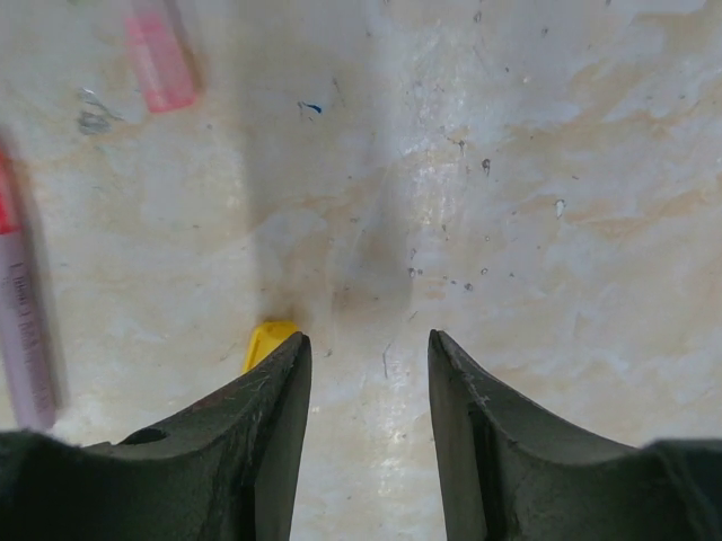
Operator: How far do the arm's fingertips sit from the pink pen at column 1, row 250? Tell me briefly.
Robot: The separation between the fingertips and the pink pen at column 1, row 250 measures 10.6 cm.
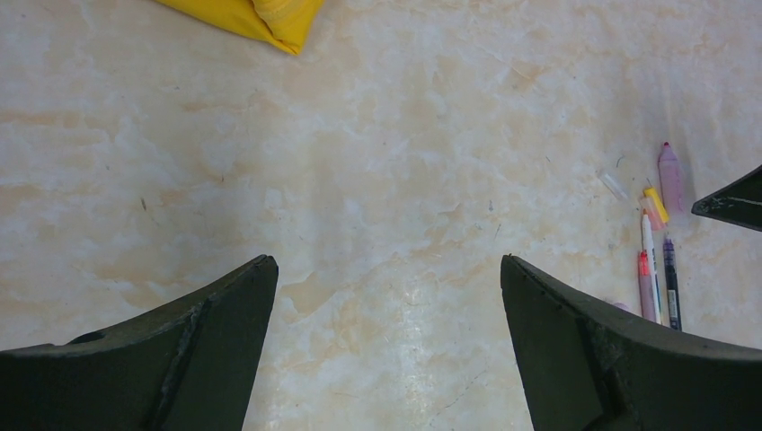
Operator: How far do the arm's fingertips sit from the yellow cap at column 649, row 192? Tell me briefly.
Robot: The separation between the fingertips and the yellow cap at column 649, row 192 measures 41.8 cm.
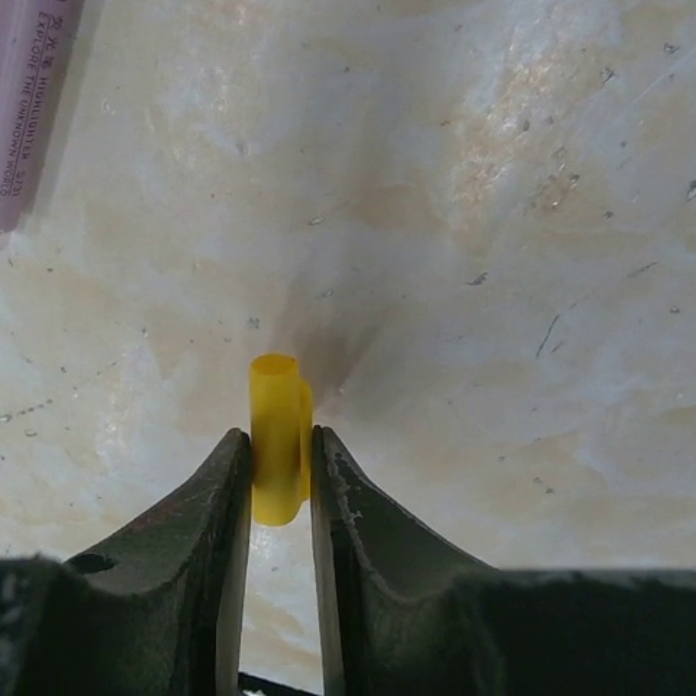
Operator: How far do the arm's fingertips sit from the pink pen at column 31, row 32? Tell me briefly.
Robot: The separation between the fingertips and the pink pen at column 31, row 32 measures 9.6 cm.
